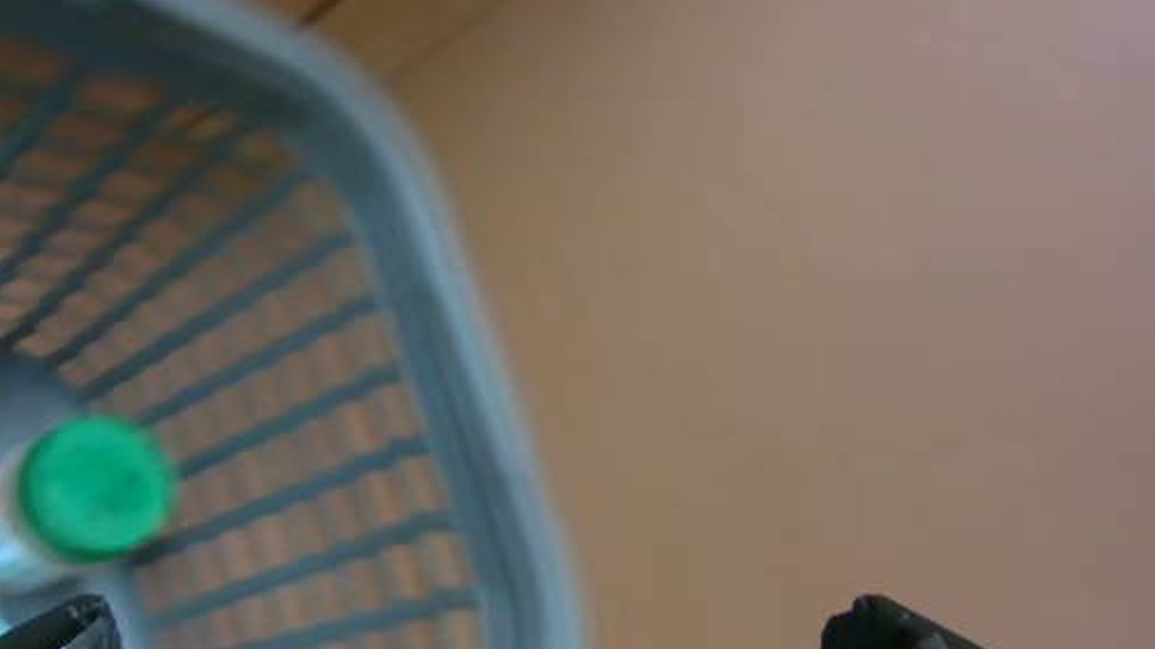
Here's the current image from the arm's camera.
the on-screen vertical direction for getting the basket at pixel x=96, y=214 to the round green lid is down
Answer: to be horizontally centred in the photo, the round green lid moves right.
